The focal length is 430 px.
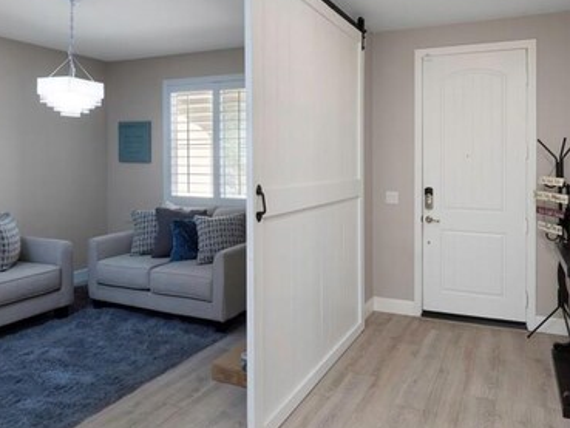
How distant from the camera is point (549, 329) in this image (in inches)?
125

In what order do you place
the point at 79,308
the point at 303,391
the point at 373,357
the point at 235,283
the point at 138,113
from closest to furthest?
1. the point at 303,391
2. the point at 373,357
3. the point at 235,283
4. the point at 79,308
5. the point at 138,113

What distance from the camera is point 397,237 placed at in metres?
3.71

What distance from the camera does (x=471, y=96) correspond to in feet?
10.8

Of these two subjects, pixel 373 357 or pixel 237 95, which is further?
pixel 237 95

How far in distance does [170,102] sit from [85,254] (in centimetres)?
206

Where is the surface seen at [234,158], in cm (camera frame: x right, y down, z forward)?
(-52, -62, 475)

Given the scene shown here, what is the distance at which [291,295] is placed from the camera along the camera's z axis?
241cm

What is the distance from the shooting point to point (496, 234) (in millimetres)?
3311

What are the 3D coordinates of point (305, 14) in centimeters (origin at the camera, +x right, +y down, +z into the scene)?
(12, -117, 243)

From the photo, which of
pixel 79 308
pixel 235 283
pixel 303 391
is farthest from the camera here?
pixel 79 308

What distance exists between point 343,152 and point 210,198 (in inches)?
90.1

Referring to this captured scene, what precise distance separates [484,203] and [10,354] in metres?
3.68

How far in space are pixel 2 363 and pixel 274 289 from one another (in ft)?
7.04

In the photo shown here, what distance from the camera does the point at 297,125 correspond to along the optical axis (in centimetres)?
241

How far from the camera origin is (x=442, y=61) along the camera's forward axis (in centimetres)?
337

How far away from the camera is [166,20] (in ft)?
12.5

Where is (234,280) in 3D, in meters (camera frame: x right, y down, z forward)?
(-0.39, 0.54, 3.72)

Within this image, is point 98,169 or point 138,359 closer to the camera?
point 138,359

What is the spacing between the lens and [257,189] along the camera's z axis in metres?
2.06

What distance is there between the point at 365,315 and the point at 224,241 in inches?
54.2

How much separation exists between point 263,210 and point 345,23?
1686mm

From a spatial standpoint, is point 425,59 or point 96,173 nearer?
point 425,59
